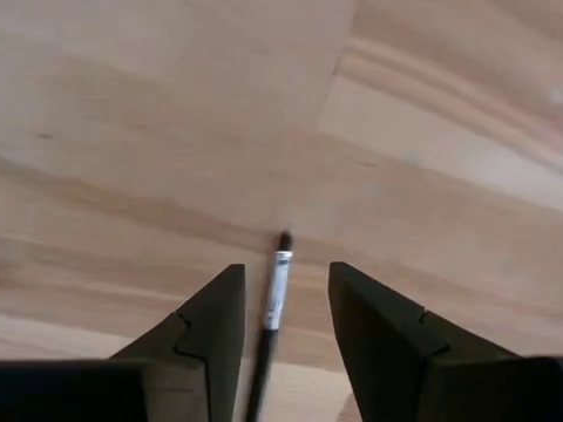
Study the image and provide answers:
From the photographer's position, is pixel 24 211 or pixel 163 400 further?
pixel 24 211

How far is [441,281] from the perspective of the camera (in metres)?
0.155

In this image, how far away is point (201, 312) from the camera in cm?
7.3

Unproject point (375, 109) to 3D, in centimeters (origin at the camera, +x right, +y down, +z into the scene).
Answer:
(3.0, -3.2, 12.3)

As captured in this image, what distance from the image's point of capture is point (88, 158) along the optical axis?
0.110 meters

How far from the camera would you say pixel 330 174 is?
128 mm

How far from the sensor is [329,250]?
0.139 metres

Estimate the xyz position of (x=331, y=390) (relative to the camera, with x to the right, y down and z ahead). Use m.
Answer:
(0.021, 0.078, 0.166)

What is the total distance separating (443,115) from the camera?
128mm

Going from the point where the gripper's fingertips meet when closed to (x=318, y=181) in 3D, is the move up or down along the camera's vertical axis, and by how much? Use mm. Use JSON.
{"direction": "up", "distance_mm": 28}

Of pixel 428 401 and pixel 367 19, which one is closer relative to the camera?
pixel 428 401

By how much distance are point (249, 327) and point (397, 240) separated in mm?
64

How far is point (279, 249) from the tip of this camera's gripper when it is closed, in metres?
0.026

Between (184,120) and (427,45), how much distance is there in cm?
7.7

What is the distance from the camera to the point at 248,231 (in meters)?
0.130

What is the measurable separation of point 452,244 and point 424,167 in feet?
0.116

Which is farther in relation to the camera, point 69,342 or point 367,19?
point 69,342

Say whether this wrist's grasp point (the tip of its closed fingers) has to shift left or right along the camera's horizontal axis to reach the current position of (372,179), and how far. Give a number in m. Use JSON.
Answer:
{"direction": "right", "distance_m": 0.027}

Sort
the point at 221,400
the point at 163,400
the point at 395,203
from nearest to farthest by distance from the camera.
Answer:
the point at 163,400, the point at 221,400, the point at 395,203

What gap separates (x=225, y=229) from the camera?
128 mm

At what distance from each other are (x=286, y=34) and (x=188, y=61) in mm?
29

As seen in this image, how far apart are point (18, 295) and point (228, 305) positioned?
91 millimetres

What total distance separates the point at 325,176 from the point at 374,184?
0.059ft

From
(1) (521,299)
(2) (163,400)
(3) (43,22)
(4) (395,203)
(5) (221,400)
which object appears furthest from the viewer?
(1) (521,299)

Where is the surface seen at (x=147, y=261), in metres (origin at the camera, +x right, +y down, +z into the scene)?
(-0.046, 0.017, 0.126)

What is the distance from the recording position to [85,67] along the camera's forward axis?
0.332 ft

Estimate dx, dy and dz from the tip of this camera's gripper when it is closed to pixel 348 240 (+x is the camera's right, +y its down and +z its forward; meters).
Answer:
(0.021, -0.007, 0.029)
